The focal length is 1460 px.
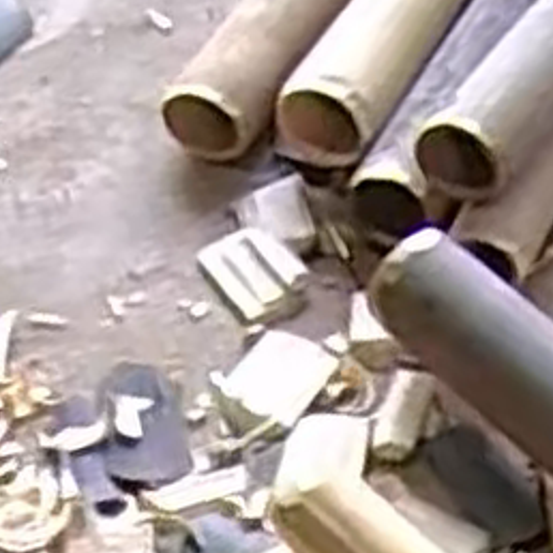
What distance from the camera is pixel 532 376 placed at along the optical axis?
2.152ft

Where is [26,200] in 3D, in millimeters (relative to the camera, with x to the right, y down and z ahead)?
(-135, -42, 808)

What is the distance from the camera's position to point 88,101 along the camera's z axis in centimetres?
85.9

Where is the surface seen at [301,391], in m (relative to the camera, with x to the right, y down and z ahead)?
(0.012, 0.055, 0.714)

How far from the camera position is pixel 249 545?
654mm

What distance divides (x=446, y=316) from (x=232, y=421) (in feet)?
0.376

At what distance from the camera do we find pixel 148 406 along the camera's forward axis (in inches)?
27.65

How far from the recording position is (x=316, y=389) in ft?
2.359

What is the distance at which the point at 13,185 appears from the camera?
2.676ft

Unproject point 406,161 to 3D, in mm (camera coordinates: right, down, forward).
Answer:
(70, -61, 780)

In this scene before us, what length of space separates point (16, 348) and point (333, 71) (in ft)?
0.721

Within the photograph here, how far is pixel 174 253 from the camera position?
779mm

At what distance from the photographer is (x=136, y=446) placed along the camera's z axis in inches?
27.06

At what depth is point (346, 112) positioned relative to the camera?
0.781m
